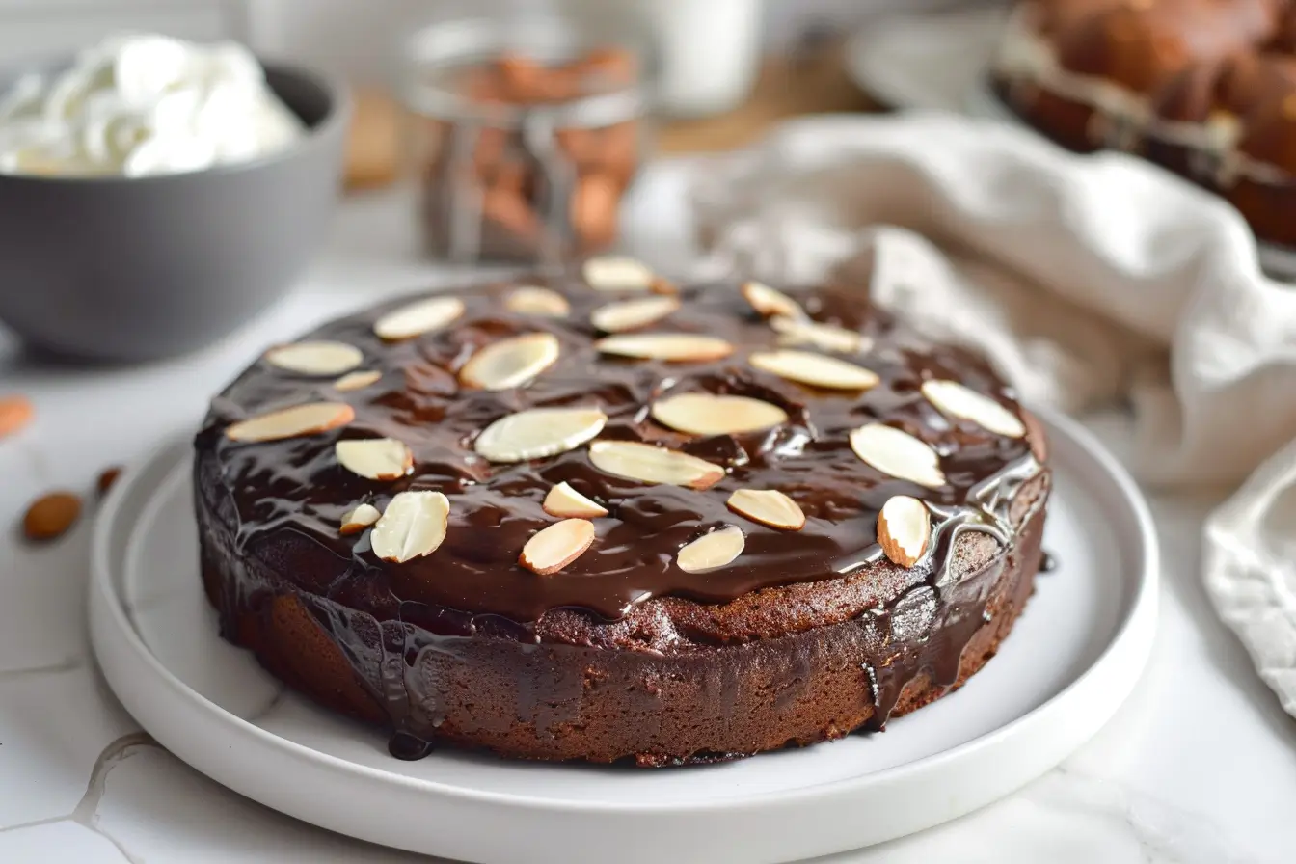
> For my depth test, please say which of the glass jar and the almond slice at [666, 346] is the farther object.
glass jar
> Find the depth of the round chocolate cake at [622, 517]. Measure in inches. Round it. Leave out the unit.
17
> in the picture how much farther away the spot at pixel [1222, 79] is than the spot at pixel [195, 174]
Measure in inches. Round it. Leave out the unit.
4
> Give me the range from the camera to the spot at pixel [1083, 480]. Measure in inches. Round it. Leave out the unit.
21
